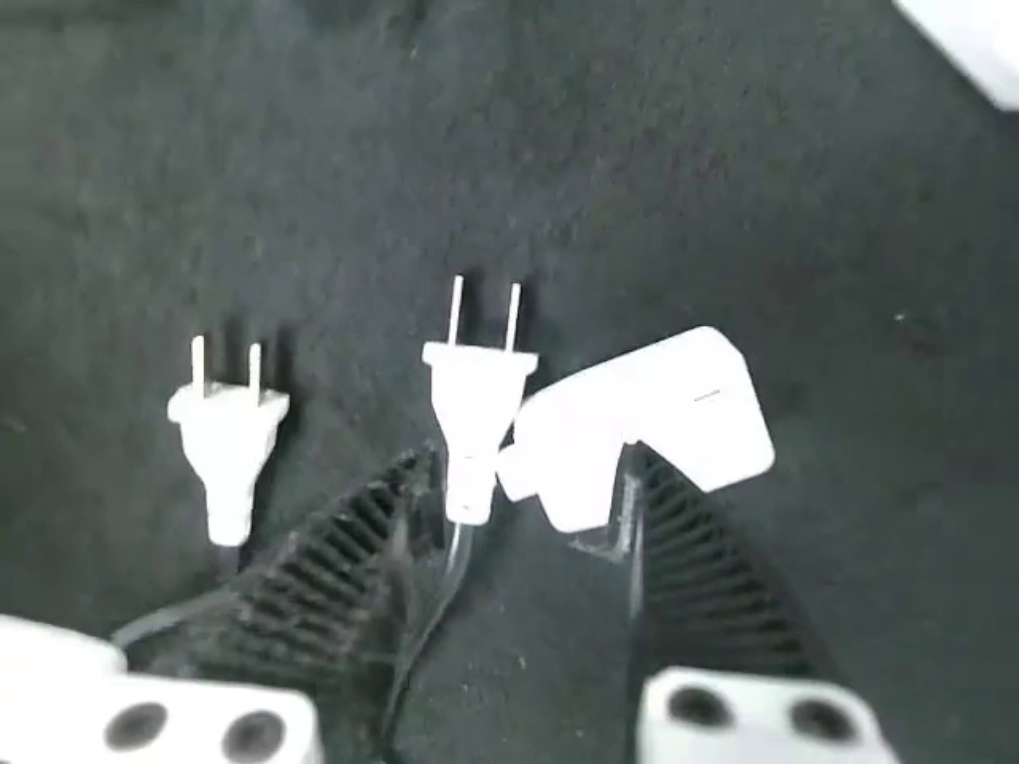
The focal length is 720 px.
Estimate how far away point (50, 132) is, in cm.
15.4
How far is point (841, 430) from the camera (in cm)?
16.5
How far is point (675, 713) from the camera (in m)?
0.076
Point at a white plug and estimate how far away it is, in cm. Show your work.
Position in the image: (228, 422)
Endpoints: (180, 426), (269, 454)
Apparent size = √((269 - 180)² + (454 - 426)²) = 93 px
Real size ≈ 2.0 cm
Distance = focal length · real size / apparent size = 720 · 2.0 / 93 = 15.5 cm
